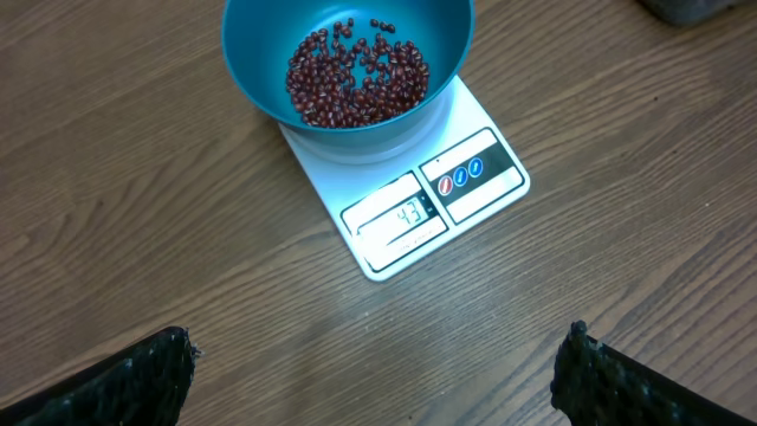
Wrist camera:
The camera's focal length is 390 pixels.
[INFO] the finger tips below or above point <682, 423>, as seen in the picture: above
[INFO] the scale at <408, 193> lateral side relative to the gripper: right
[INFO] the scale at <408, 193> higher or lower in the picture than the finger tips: higher
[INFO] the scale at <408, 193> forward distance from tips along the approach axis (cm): 21.1
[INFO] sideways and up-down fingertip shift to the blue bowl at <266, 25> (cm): left by 8.6, up by 7.3
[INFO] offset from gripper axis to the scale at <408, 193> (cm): right by 2.3, down by 4.8
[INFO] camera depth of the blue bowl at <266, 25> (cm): 29.1
